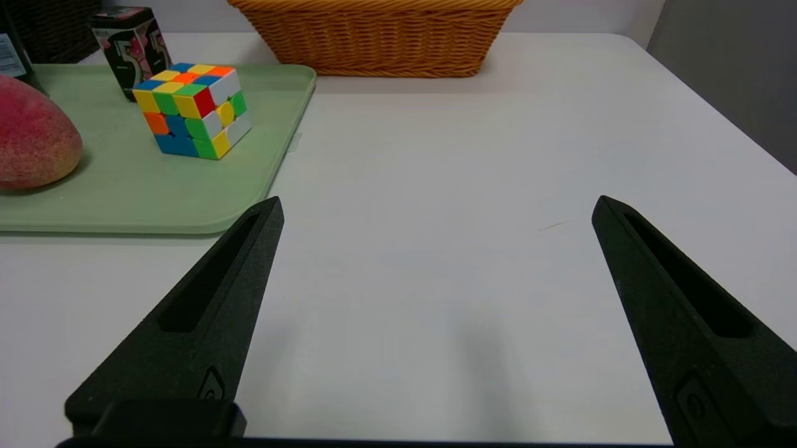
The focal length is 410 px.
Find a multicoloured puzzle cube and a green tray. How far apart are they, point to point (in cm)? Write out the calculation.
Multicoloured puzzle cube: pixel (189, 98), depth ~ 28.6 cm
Green tray: pixel (137, 190), depth ~ 29.1 cm
Offset in the image plane ~ 7.7 cm
Depth offset = 29.1 - 28.6 = 0.5 cm
Straight-line distance = sqrt(offset in the image plane**2 + depth offset**2) = sqrt(7.7**2 + 0.5**2) = 7.7 cm
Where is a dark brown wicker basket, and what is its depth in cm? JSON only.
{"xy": [51, 20], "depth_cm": 45.0}
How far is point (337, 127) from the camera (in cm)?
36.0
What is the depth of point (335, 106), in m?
0.388
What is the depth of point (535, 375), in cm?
19.0
